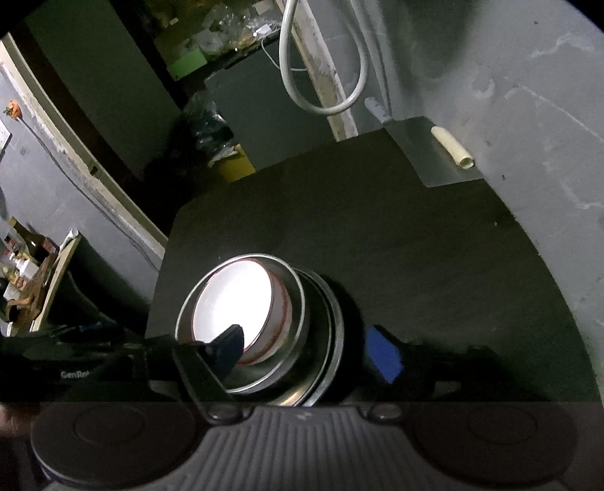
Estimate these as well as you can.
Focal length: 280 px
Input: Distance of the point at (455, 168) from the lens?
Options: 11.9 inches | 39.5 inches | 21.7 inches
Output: 11.9 inches
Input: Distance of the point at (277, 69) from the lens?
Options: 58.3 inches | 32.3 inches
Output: 32.3 inches
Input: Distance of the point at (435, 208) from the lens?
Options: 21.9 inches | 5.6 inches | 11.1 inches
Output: 11.1 inches
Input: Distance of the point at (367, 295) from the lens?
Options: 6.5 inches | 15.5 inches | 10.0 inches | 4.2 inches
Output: 10.0 inches
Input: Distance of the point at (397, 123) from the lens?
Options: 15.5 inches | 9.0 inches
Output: 15.5 inches
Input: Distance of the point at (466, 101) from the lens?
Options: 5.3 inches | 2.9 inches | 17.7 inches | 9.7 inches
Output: 9.7 inches
